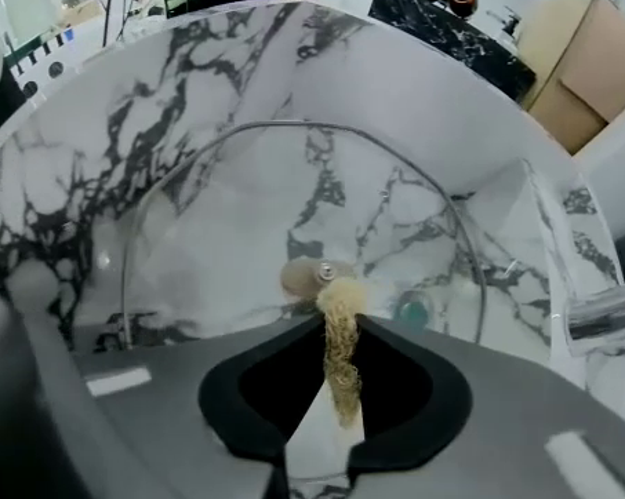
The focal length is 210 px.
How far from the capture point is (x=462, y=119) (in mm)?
171

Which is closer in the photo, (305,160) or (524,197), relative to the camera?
(524,197)

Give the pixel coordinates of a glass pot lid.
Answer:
[222, 218]

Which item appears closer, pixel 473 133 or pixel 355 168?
pixel 473 133

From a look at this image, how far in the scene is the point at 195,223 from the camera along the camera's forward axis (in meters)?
0.204

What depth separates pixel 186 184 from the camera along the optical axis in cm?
18.6

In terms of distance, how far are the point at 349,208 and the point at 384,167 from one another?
0.100 metres

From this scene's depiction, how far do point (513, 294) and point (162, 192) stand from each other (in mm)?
322

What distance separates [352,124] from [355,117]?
1.3cm

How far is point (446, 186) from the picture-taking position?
26.7 centimetres

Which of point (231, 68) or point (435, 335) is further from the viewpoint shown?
point (231, 68)

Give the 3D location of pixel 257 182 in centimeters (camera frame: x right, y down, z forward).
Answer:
(-6.5, -7.6, 23.3)

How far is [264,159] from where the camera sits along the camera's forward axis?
0.245 meters

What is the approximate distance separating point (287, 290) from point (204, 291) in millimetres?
77

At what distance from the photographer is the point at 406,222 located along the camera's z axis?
0.253 metres

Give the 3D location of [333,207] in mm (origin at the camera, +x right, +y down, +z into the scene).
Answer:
(24, -50, 241)

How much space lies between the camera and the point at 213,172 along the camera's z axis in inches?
8.46

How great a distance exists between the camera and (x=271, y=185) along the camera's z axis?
0.236 m
